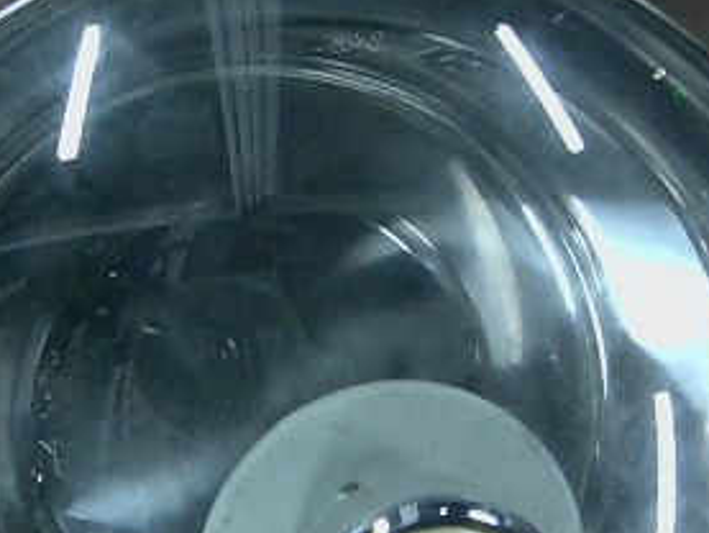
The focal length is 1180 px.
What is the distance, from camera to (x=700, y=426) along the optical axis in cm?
27.6

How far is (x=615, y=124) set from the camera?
25.7 cm

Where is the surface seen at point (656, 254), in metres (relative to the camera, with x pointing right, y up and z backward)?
(0.066, 0.003, -0.269)

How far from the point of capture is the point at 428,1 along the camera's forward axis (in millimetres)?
241

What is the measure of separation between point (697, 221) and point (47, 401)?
0.490 ft

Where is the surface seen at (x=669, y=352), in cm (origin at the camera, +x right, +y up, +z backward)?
(7.0, -1.9, -27.5)

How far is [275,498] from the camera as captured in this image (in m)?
0.203

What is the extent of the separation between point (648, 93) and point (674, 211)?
0.091ft

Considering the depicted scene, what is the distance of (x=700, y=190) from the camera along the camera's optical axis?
26.1 centimetres

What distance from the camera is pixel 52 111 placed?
22.8 centimetres

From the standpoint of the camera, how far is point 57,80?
0.224 metres

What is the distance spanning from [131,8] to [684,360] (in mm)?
145

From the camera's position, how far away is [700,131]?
10.09 inches

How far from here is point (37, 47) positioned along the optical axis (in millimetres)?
218

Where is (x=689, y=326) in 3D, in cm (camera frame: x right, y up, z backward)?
(7.4, -1.3, -27.2)
